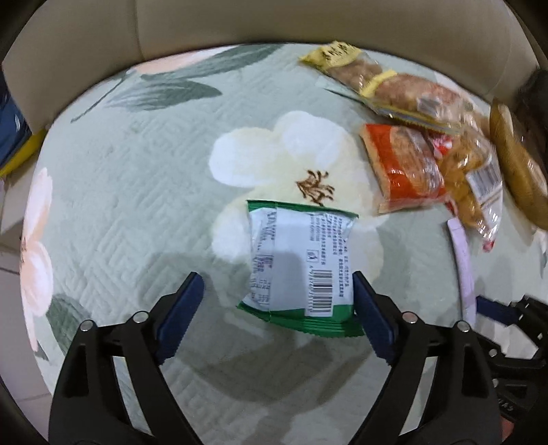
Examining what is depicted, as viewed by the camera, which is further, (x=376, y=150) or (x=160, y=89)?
(x=160, y=89)

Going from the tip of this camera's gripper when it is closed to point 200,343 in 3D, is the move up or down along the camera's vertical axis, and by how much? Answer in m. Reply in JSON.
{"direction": "down", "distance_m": 0.036}

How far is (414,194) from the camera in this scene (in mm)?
121

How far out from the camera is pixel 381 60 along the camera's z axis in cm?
19.1

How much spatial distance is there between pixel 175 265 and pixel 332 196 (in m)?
0.110

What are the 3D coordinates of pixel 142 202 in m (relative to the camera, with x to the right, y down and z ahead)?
(-0.090, -0.012, 0.125)

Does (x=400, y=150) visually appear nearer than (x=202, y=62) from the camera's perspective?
Yes

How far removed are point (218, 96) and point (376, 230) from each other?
0.548 feet

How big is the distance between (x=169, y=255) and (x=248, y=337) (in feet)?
0.221

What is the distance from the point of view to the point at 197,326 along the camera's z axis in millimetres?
106

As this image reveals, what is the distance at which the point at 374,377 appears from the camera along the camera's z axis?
103mm

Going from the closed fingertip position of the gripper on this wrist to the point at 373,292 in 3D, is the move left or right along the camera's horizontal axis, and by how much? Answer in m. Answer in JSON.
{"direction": "right", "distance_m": 0.048}

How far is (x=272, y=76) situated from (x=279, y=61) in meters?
0.032

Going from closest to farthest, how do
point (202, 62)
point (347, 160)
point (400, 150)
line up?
point (400, 150) < point (347, 160) < point (202, 62)

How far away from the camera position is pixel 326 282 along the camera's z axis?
10.1 centimetres

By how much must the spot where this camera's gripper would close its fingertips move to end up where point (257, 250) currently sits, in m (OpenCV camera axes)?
(-0.008, -0.019, -0.019)

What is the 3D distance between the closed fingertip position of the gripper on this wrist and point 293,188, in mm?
58

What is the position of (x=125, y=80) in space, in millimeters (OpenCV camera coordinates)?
(-170, -160, 157)

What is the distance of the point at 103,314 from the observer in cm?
9.8

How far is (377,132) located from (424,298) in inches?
5.11

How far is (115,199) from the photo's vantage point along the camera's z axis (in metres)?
0.123

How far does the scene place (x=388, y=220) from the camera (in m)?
0.137

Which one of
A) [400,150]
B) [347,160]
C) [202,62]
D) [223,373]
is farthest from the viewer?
[202,62]

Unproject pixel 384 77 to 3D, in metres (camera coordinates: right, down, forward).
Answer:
(0.113, -0.145, 0.155)

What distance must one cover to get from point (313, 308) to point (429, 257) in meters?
0.110

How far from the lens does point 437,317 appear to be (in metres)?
0.117

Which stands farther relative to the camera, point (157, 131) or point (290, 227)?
point (157, 131)
